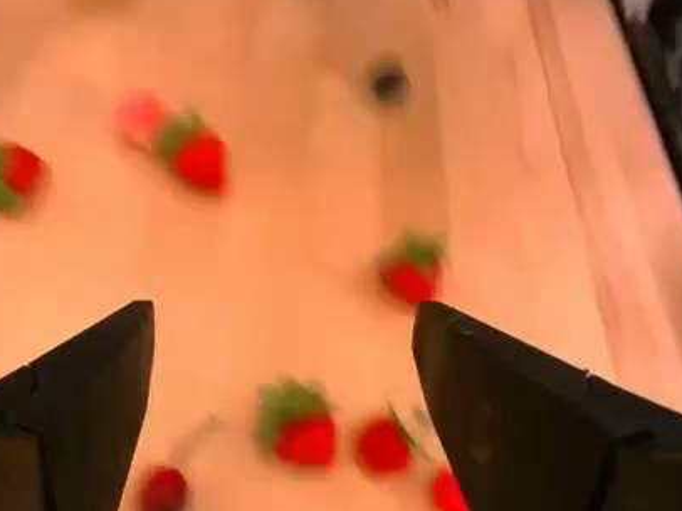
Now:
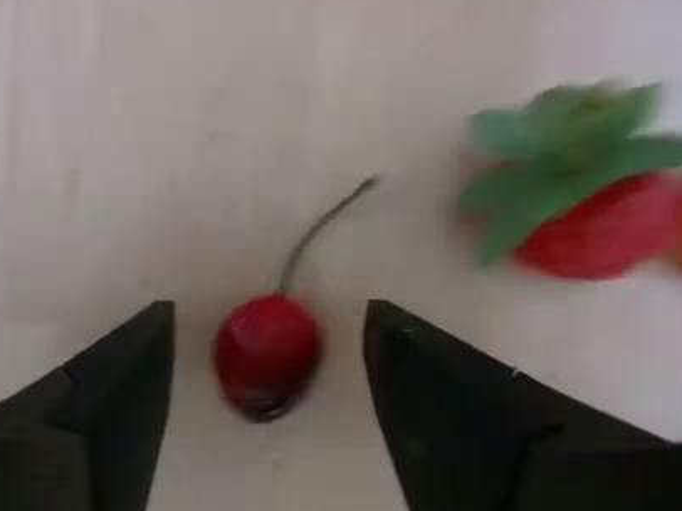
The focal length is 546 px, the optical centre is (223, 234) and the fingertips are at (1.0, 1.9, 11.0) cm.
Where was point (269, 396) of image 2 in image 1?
out of view
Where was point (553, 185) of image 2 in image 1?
[283, 417]
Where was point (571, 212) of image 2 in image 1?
[292, 429]
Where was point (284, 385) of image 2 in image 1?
out of view
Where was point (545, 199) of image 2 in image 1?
[280, 423]
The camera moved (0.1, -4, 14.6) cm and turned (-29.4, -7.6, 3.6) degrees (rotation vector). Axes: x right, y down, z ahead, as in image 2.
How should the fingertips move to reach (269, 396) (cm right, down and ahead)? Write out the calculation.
Same point in image 1: out of view, so can't triangulate
Estimated depth ≈ 10.3 cm
Right of the camera = (x − centre x) × depth ÷ focal length = (269 − 223) × 10.3 ÷ 546 = 0.9 cm
Down from the camera = (y − centre y) × depth ÷ focal length = (396 − 234) × 10.3 ÷ 546 = 3.1 cm
Offset = (right, down, depth) − fingertips = (0.9, 3.1, 10.3) − (1.0, 1.9, 11.0) = (-0.1, 1.2, -0.7) cm
Would the fingertips close on that exact spot? yes
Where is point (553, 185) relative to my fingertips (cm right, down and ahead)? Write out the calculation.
Same point in image 1: (283, 417)
Lens distortion: small
With the camera's turn undone = (283, 417) rotated by (29.4, 7.6, -3.6) degrees = (359, 123)
Shift in x = 359 − 553 = -194 px
Pixels from centre = 359 − 223 = 136 px
Depth = (focal length × move right − pixels from centre × move ahead) ÷ shift = (546 × 0.1 − 136 × 14.6) ÷ (-194) = (54.6 − 1985.6) ÷ (-194) = -1931 ÷ (-194) = 10.0 cm
Right of the camera = (x − centre x) × depth ÷ focal length = (553 − 223) × 10.0 ÷ 546 = 6.0 cm
Down from the camera = (y − centre y) × depth ÷ focal length = (185 − 234) × 10.0 ÷ 546 = -0.9 cm
Offset = (right, down, depth) − fingertips = (6.0, -0.9, 10.0) − (1.0, 1.9, 11.0) = (5.0, -2.8, -1.0) cm
Would the fingertips close on that exact spot? no
